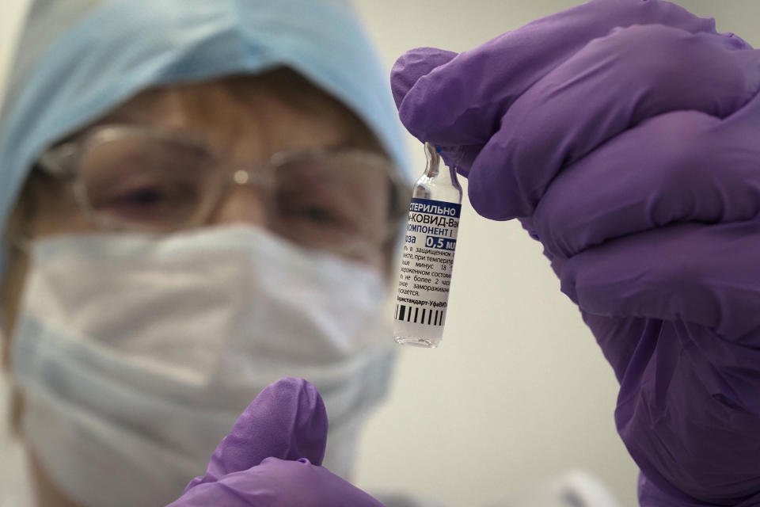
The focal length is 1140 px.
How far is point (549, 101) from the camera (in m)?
0.219
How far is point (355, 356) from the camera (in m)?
0.426
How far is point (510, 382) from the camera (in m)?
0.475
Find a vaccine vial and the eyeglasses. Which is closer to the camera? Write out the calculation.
Vaccine vial: pixel (428, 256), depth ≈ 24.3 cm
Eyeglasses: pixel (203, 182), depth ≈ 41.0 cm
Comparison: 24.3 < 41.0
Answer: vaccine vial
